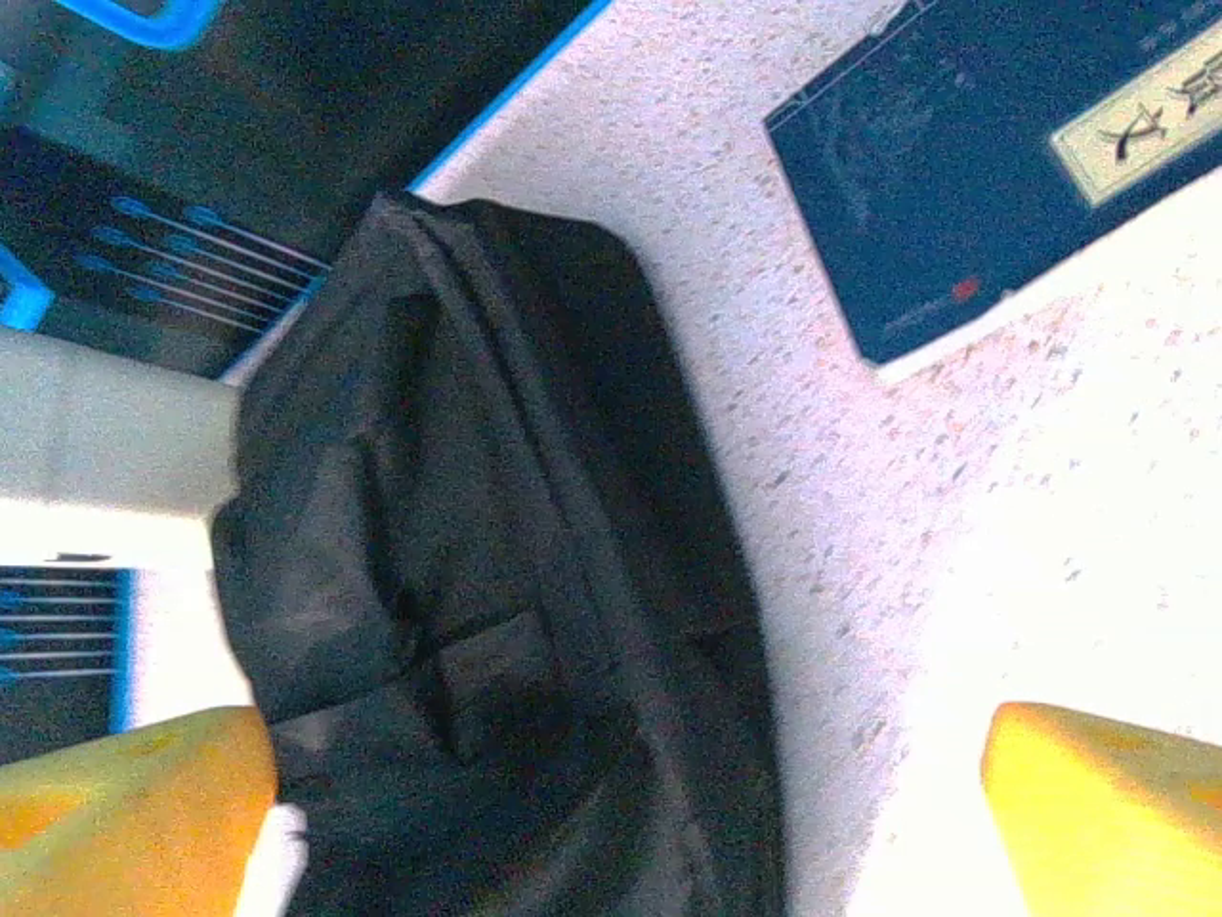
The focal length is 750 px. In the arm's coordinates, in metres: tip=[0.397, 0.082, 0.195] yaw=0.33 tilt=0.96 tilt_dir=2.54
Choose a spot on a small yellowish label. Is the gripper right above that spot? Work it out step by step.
Small yellowish label: at (1169, 109)
Going straight down, the gripper lands at: (1011, 691)
Offset right in the image ≈ 0.067 m
Offset up in the image ≈ 0.158 m
Image right, in the arm's axes = (cos(yaw), sin(yaw)) = (cos(0.33), sin(0.33)) = (0.946, 0.324)
Image up, in the arm's axes = (-sin(yaw), cos(yaw)) = (-0.324, 0.946)
Move = offset right × image right + offset up × image up = 0.067 × (0.946, 0.324) + 0.158 × (-0.324, 0.946) = (0.012, 0.171) m
Target = tip + move = (0.397, 0.082) + (0.012, 0.171) = (0.409, 0.253) m
Distance to move = √(0.012² + 0.171²) = 0.171 m
Lined up (within 0.02 m)? 0.171 ≥ 0.02, so no
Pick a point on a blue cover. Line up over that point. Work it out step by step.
Blue cover: at (940, 201)
Going straight down, the gripper lands at: (1011, 691)
Offset right in the image ≈ 0.004 m
Offset up in the image ≈ 0.158 m
Image right, in the arm's axes = (cos(yaw), sin(yaw)) = (cos(0.33), sin(0.33)) = (0.946, 0.324)
Image up, in the arm's axes = (-sin(yaw), cos(yaw)) = (-0.324, 0.946)
Move = offset right × image right + offset up × image up = 0.004 × (0.946, 0.324) + 0.158 × (-0.324, 0.946) = (-0.047, 0.151) m
Target = tip + move = (0.397, 0.082) + (-0.047, 0.151) = (0.350, 0.233) m
Distance to move = √((-0.047)² + 0.151²) = 0.158 m
Lined up to begin with (within 0.02 m)? 0.158 ≥ 0.02, so no
